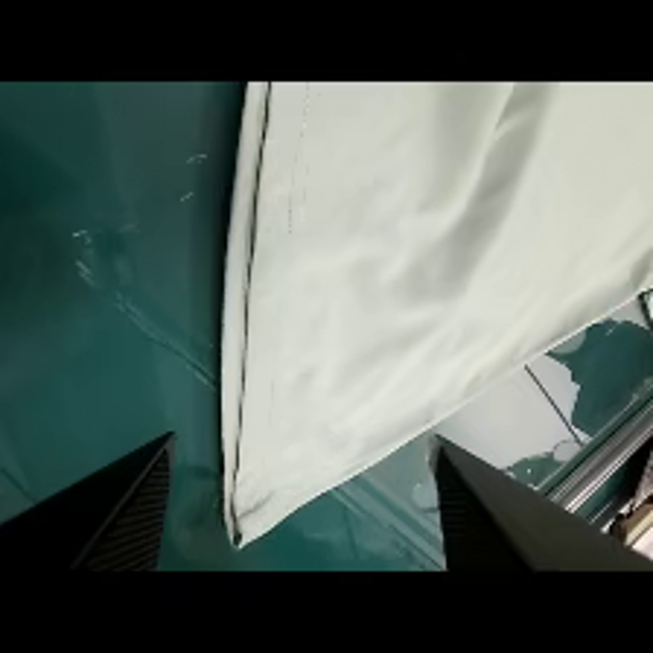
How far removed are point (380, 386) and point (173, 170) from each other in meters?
0.161

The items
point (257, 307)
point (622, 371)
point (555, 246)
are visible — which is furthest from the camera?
point (622, 371)

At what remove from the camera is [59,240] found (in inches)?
7.57

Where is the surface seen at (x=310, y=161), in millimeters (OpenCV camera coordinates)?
(2, -59, 233)

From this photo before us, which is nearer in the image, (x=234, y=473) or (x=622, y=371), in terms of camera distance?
(x=234, y=473)

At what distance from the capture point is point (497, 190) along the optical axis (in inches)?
12.29

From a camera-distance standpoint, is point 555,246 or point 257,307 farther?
point 555,246

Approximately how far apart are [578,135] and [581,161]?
1.8 cm

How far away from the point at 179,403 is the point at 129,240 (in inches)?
2.75

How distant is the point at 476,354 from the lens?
1.227 feet

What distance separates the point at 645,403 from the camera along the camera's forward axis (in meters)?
0.646

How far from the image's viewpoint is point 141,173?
197mm

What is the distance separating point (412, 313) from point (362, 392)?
4.2cm

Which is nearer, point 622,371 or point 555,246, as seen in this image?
point 555,246

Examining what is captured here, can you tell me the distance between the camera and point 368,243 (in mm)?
272

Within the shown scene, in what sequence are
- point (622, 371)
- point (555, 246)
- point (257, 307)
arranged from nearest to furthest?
point (257, 307), point (555, 246), point (622, 371)

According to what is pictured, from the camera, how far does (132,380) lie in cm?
23.2

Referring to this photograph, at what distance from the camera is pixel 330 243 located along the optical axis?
0.849ft

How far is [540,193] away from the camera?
1.104 feet

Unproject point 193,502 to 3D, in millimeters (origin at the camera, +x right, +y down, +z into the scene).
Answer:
(-45, 67, 284)

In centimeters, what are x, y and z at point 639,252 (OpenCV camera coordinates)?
(21.7, -5.6, 45.3)

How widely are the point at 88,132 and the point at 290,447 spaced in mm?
167

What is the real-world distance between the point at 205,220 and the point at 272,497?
14.6 cm
